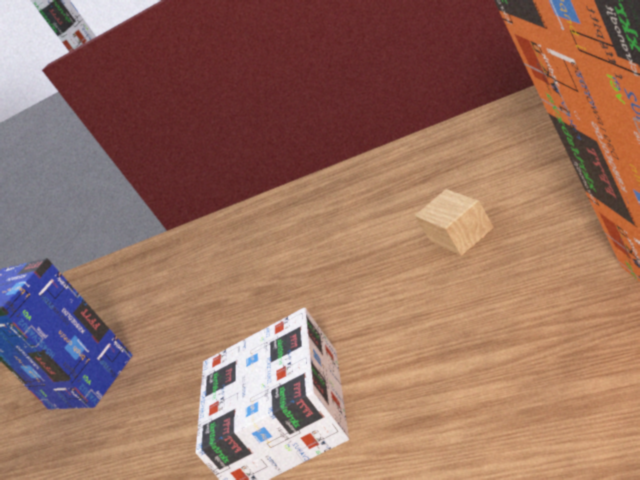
Operator: What's the depth of the block at (454,221) in this frame (cm)? Round it. Tell me briefly.
Robot: 65 cm, roughly.
Operator: What's the depth of the box at (271,402) in this frame (cm)? Round it. Tell me briefly.
Robot: 56 cm, roughly.
Operator: What's the depth of the point at (4,347) in this frame (cm)? Round it. Tell me briefly.
Robot: 78 cm, roughly.
Operator: What's the depth of the point at (591,26) in this frame (cm)? Round it. Tell me briefly.
Robot: 36 cm, roughly.
Operator: What's the depth of the point at (534,13) in this frame (cm)? Round it. Tell me briefly.
Robot: 42 cm, roughly.
Operator: What's the depth of the point at (6,183) in this frame (cm)? Round it. Tell me briefly.
Robot: 470 cm, roughly.
